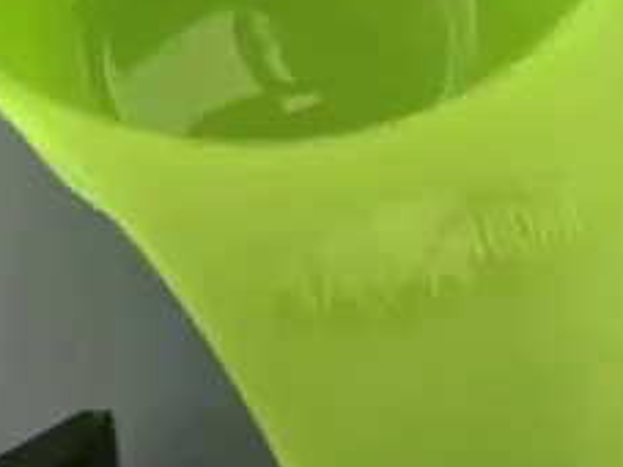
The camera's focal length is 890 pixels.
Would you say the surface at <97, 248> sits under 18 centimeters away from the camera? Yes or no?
yes

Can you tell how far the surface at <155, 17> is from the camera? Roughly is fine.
about 11 centimeters

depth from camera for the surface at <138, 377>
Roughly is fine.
about 10 centimeters

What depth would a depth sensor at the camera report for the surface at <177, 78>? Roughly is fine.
about 11 centimeters

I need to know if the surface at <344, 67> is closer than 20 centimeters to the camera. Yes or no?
yes

